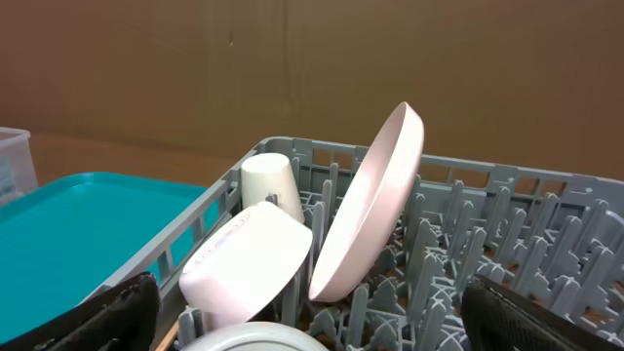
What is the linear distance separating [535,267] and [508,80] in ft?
1.090

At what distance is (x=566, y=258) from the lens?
347mm

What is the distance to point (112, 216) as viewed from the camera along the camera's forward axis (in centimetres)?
43.7

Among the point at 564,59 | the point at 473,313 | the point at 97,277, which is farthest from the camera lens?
the point at 564,59

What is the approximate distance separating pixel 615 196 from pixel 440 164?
0.684ft

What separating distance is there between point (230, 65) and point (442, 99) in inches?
14.79

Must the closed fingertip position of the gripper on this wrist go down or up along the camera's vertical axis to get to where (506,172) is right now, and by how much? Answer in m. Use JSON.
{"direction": "up", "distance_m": 0.038}

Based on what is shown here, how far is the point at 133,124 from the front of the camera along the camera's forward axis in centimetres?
67.4

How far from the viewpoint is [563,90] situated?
490mm

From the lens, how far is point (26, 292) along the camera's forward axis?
31.3 cm

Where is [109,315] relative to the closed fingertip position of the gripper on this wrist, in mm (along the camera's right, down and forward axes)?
(-46, -2, -22)

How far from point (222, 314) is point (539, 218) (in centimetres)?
37.8

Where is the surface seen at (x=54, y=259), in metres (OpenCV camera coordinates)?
(-0.289, 0.097, 0.355)

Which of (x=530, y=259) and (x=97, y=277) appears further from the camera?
(x=97, y=277)

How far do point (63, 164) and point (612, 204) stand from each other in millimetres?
861

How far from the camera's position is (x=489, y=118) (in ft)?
1.728

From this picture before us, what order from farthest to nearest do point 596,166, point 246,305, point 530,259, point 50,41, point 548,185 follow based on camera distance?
point 50,41
point 596,166
point 548,185
point 530,259
point 246,305

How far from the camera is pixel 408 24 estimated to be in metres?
0.493

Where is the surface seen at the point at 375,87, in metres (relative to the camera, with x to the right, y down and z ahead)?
(0.114, -0.149, 0.541)

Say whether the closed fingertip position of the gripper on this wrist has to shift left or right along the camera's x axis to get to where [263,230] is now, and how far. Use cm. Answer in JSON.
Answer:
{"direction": "left", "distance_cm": 3.4}

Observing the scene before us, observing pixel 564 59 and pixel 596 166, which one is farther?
pixel 596 166

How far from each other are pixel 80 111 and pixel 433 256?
2.542ft

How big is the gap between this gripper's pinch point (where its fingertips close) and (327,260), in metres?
0.230

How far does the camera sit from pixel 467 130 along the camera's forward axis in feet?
1.774

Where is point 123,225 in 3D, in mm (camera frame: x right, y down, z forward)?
(-248, 69, 420)

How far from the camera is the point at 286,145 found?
47.0 cm

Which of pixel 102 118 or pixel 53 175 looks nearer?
pixel 53 175
